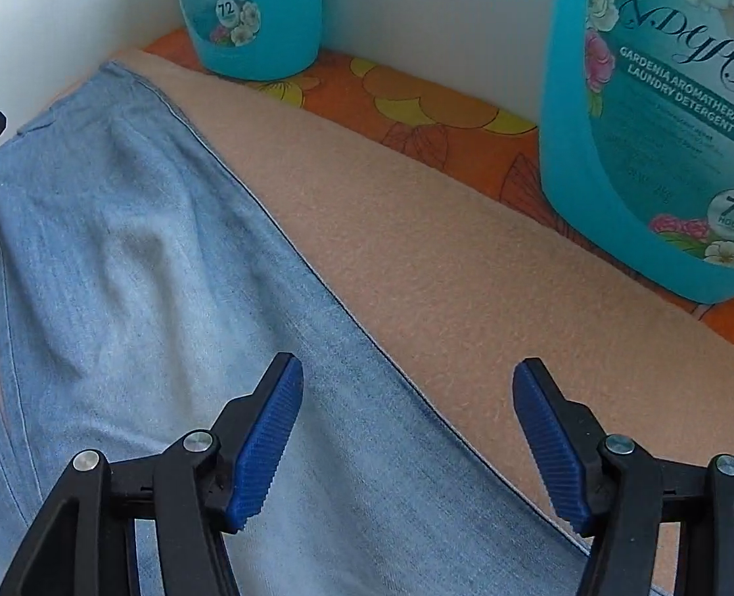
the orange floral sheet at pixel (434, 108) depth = 9.2 inches
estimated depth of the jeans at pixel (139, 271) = 7.3 inches
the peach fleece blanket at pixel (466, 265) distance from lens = 6.6 inches
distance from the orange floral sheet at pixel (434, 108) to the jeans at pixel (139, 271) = 7.8 inches
